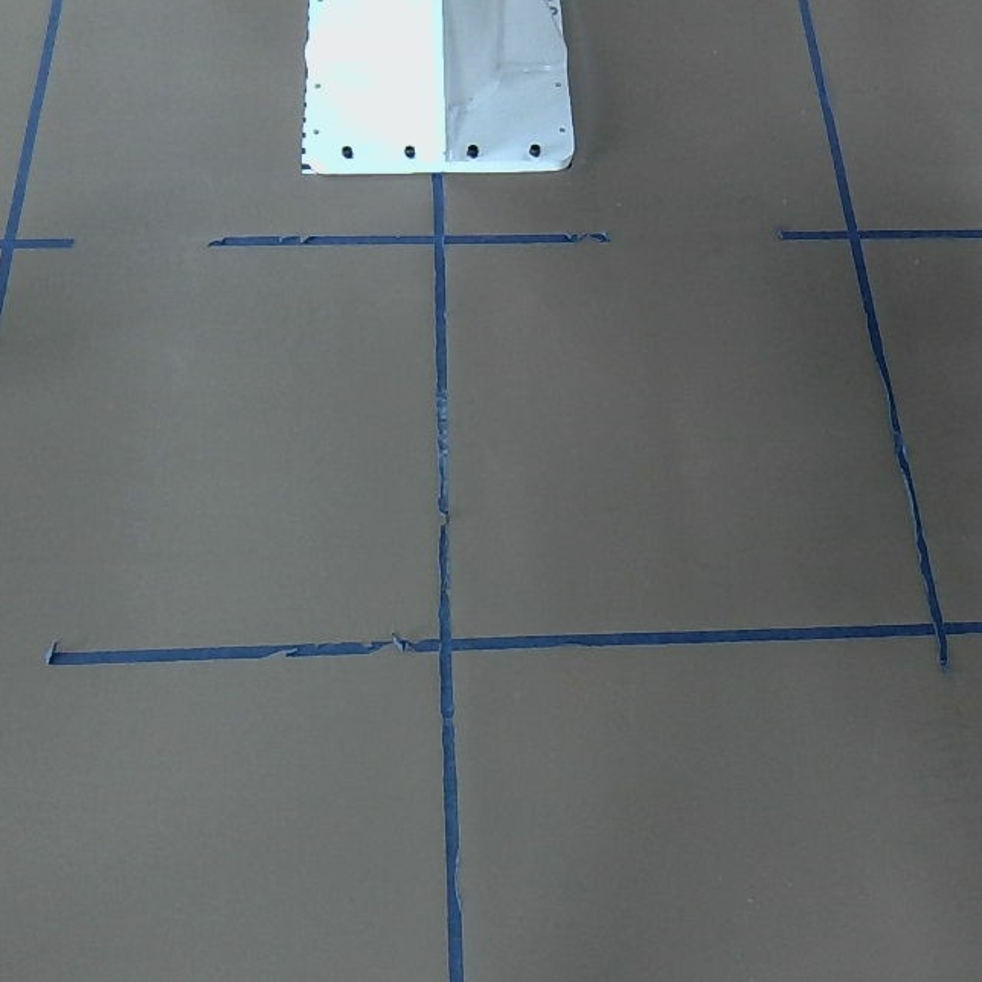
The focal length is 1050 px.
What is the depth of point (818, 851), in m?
0.782
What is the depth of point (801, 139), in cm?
106.9
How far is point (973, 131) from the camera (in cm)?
108.1
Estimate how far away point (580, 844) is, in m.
0.781
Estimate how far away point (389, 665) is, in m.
0.825
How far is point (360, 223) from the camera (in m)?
1.004
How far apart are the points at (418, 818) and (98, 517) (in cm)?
36.3
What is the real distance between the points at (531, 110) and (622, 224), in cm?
15.7
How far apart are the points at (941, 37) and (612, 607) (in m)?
0.757
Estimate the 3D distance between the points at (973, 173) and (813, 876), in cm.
71.9
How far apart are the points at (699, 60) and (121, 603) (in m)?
0.800
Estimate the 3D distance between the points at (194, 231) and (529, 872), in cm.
65.2
